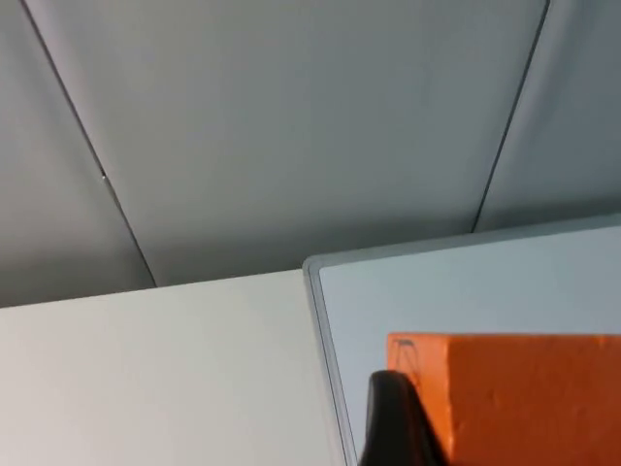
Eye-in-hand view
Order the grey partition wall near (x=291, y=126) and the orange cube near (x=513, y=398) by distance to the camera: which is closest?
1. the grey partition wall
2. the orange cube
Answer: 2.
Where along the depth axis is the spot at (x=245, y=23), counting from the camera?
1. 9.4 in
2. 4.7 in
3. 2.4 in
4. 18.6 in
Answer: 4.
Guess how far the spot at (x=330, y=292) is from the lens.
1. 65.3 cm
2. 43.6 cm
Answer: 1.
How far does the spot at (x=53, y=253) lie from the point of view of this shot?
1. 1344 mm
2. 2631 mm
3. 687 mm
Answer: 3.
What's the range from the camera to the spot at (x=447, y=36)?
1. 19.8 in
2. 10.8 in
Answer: 1.
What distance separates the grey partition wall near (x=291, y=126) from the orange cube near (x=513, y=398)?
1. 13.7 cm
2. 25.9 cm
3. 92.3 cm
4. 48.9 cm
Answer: 4.
